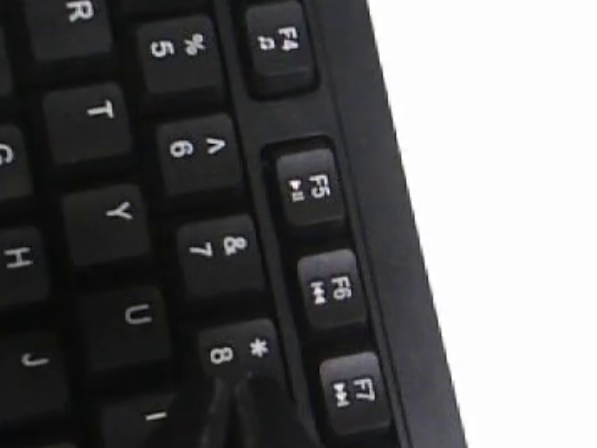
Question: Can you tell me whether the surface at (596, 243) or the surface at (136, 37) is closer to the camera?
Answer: The surface at (136, 37).

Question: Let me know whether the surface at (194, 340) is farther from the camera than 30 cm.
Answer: No.

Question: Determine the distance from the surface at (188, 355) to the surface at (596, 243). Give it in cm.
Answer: 9.6 cm.

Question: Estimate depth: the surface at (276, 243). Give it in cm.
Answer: 15.2 cm.

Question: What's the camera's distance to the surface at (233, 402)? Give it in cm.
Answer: 10.5 cm.

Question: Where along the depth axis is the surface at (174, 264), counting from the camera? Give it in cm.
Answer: 14.6 cm.

